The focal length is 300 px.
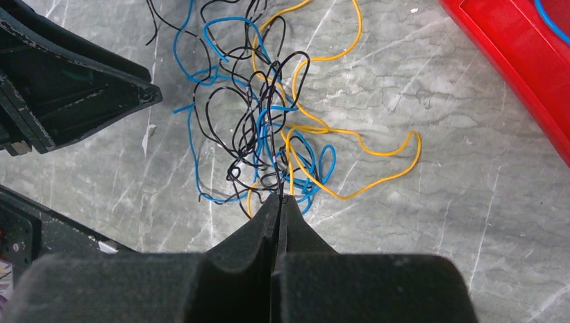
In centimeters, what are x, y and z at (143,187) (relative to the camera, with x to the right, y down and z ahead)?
(-13.9, 2.6, 29.9)

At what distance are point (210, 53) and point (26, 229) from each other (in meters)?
0.332

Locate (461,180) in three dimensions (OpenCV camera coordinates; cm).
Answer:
(11.1, 1.2, 18.6)

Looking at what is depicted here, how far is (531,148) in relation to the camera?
6.68 inches

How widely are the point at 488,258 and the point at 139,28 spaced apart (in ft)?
1.097

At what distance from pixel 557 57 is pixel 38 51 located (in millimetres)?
263

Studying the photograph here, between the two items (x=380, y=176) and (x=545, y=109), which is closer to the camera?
(x=545, y=109)

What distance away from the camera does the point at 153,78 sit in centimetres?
27.9

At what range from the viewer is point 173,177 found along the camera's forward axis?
28.2 centimetres

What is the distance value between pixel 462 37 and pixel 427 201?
0.339 ft

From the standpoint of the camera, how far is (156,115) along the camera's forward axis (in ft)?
0.927

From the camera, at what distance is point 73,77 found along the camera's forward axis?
193 mm

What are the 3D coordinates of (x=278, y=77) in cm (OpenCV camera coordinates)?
(-0.5, -6.4, 22.9)

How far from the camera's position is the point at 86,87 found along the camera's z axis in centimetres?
20.0

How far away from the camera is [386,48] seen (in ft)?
0.643

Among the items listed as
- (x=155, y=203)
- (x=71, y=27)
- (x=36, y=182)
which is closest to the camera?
(x=155, y=203)

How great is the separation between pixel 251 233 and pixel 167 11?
0.248 m

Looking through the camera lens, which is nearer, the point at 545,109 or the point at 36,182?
the point at 545,109

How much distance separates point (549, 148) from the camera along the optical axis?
0.166 meters

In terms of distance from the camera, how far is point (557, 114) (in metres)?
0.136

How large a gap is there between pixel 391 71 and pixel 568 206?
0.128 metres

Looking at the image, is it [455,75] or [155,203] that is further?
[155,203]

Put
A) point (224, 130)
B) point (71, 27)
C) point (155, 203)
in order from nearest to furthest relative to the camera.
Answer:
point (224, 130) → point (155, 203) → point (71, 27)
